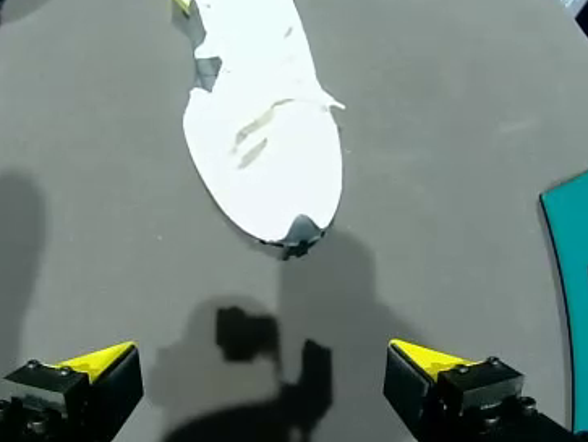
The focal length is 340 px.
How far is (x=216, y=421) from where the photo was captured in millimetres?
222

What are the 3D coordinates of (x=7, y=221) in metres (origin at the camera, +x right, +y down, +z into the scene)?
(-0.271, -0.001, 0.244)

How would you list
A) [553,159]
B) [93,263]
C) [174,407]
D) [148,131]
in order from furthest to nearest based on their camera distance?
[553,159], [148,131], [93,263], [174,407]

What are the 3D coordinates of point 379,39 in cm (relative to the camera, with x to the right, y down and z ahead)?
(9.3, -18.9, 31.7)

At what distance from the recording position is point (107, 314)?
0.23 meters

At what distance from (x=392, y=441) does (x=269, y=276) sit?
0.17 meters

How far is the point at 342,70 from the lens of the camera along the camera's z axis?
11.90 inches

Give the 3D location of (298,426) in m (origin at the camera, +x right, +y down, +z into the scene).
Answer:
(0.007, 0.155, 0.226)

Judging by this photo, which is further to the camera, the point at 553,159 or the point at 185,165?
the point at 553,159

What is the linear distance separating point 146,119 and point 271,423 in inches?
10.81

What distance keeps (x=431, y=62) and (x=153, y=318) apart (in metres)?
0.36

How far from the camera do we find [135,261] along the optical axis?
0.810ft

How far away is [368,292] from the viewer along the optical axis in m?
0.25

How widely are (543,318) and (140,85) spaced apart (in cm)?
44.6

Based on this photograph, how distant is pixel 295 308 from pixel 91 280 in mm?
165

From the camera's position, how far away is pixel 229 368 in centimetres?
23.4

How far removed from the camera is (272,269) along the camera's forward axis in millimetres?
254

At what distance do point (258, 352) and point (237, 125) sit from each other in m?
0.16

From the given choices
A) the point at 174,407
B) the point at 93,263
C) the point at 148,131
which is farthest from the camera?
the point at 148,131

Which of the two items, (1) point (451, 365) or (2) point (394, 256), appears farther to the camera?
(2) point (394, 256)

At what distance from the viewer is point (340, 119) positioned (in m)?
0.29

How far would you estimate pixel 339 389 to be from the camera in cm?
23.5

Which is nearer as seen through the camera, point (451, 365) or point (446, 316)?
point (451, 365)
